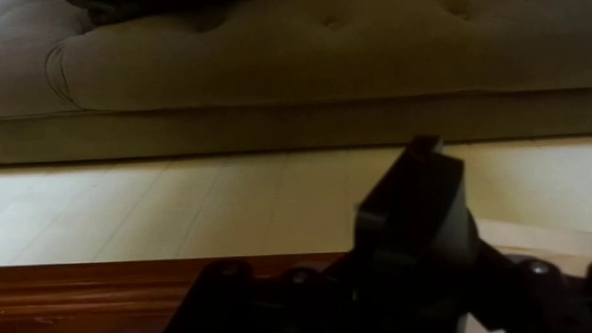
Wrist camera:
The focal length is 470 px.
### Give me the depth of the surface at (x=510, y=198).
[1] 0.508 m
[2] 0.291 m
1

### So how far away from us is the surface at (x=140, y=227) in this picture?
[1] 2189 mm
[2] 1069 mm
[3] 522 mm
3

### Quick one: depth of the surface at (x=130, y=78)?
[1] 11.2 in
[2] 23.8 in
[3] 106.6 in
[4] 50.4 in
2

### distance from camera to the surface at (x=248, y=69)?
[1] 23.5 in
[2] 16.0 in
1

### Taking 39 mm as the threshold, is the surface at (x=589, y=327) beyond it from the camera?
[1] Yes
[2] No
1

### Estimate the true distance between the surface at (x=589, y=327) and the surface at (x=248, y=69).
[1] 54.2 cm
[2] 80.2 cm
1

